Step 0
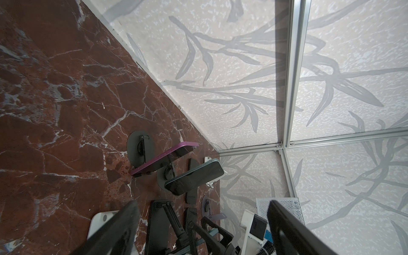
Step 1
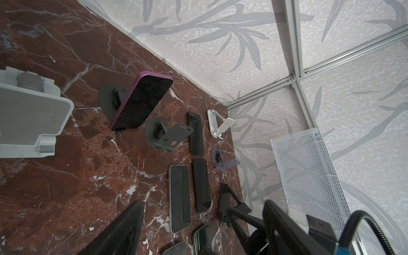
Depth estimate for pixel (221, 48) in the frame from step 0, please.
~38.7 cm.
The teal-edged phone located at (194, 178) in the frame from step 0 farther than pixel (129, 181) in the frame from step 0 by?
~5.8 cm.
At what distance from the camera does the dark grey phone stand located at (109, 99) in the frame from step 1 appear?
~30.2 cm.
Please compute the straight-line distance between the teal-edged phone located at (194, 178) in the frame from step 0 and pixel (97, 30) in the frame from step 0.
~37.1 cm.
